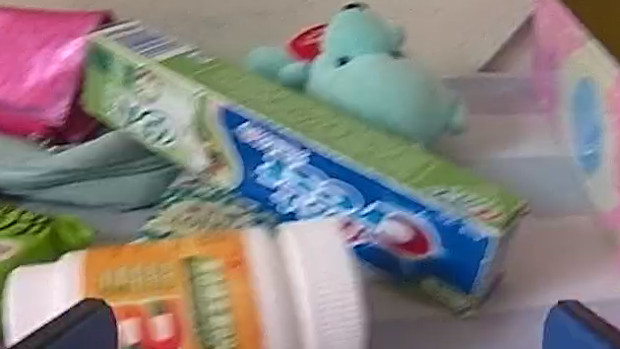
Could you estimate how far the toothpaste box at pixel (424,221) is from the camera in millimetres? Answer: 256 mm
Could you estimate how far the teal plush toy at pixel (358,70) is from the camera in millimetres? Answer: 357 mm
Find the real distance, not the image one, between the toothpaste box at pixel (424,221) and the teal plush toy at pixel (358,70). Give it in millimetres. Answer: 120 mm
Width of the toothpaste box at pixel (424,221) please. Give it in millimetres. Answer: 47 mm
